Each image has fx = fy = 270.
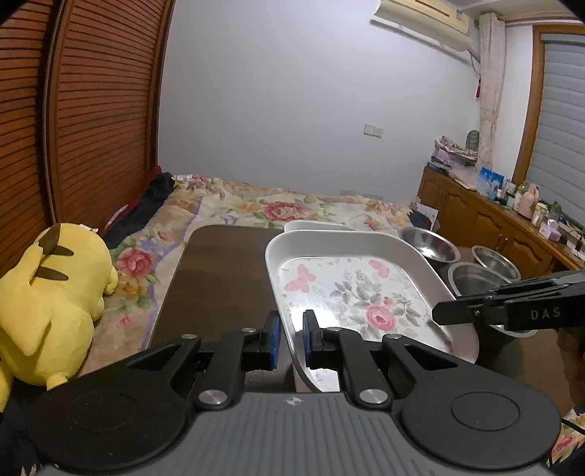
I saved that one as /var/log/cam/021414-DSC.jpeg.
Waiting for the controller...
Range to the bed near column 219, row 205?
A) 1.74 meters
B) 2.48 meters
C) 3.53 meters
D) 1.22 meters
D)
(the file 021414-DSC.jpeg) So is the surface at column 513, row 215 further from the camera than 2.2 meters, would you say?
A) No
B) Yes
A)
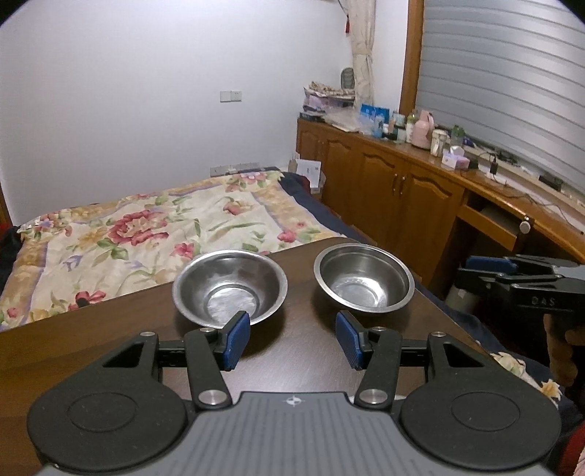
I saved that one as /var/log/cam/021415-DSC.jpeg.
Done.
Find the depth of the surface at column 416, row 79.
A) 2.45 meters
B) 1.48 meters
B)
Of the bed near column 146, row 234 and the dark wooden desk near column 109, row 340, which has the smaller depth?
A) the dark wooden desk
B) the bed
A)
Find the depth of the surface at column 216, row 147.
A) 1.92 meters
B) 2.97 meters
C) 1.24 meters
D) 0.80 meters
A)
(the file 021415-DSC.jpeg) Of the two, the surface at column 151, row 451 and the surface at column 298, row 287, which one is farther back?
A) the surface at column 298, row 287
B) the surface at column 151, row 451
A)
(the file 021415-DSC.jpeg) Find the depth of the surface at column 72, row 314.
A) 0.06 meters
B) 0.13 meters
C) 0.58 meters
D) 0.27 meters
D)
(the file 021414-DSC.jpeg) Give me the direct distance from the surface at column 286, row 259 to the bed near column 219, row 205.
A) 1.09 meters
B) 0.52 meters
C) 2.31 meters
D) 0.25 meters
A)
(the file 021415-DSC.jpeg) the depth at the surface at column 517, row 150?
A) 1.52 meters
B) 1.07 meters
B)
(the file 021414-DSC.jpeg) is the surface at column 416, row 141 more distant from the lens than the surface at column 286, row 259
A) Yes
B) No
A)
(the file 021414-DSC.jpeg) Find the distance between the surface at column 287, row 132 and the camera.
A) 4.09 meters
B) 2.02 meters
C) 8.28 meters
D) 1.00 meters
B)
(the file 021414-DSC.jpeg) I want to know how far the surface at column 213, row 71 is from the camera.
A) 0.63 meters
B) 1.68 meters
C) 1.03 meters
B)
